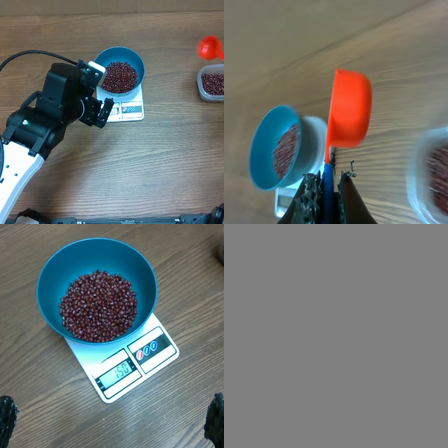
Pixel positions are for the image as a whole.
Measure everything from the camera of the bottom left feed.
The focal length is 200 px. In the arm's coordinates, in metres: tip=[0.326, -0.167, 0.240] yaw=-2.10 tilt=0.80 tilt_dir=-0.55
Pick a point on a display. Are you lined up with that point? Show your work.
Display: at (118, 372)
Spot straight below the gripper: (111, 409)
Error right in the picture ~ 0.011 m
Error up in the picture ~ 0.056 m
Picture right, in the arm's axes = (cos(yaw), sin(yaw)) = (cos(-2.10), sin(-2.10)) = (-0.505, -0.863)
Picture up, in the arm's axes = (-sin(yaw), cos(yaw)) = (0.863, -0.505)
Move = error right * picture right + error up * picture up = 0.011 * (-0.505, -0.863) + 0.056 * (0.863, -0.505) = (0.043, -0.038) m
New position = tip + move = (0.326, -0.167) + (0.043, -0.038) = (0.369, -0.205) m
Length of the move = sqrt(0.043**2 + (-0.038)**2) = 0.057 m
Lined up (within 0.02 m)? 0.057 >= 0.02, so no
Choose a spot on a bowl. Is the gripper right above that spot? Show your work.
Bowl: at (52, 279)
Spot straight below the gripper: (111, 409)
Error right in the picture ~ -0.092 m
Error up in the picture ~ 0.185 m
Picture right, in the arm's axes = (cos(yaw), sin(yaw)) = (cos(-2.10), sin(-2.10)) = (-0.505, -0.863)
Picture up, in the arm's axes = (-sin(yaw), cos(yaw)) = (0.863, -0.505)
Move = error right * picture right + error up * picture up = -0.092 * (-0.505, -0.863) + 0.185 * (0.863, -0.505) = (0.206, -0.014) m
New position = tip + move = (0.326, -0.167) + (0.206, -0.014) = (0.532, -0.181) m
Length of the move = sqrt(0.206**2 + (-0.014)**2) = 0.206 m
Lined up (within 0.02 m)? 0.206 >= 0.02, so no
